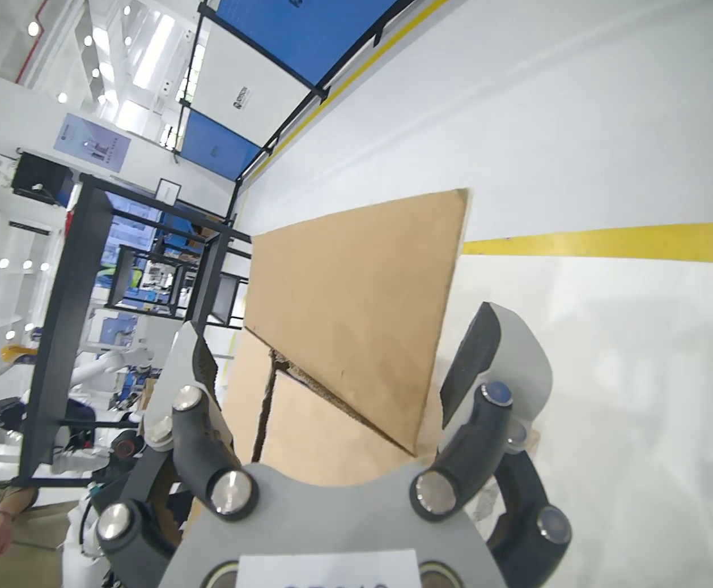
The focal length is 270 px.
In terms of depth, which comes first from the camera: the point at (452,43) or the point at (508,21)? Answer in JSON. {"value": "point at (508,21)"}
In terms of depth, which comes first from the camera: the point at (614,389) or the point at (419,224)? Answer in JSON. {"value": "point at (419,224)"}
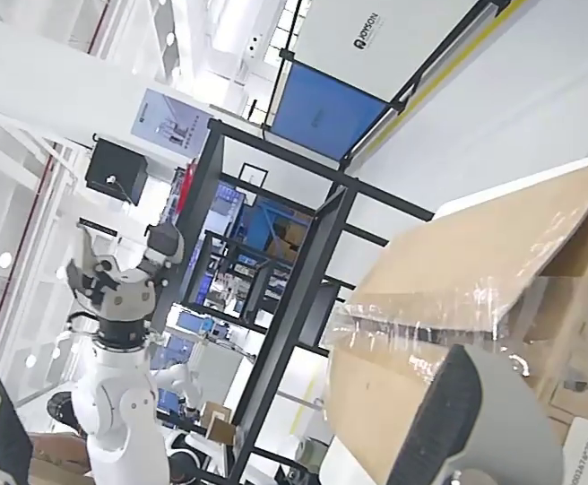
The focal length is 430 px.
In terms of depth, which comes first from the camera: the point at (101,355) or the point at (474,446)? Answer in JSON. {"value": "point at (474,446)"}
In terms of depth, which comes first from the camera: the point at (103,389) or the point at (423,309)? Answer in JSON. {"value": "point at (423,309)"}
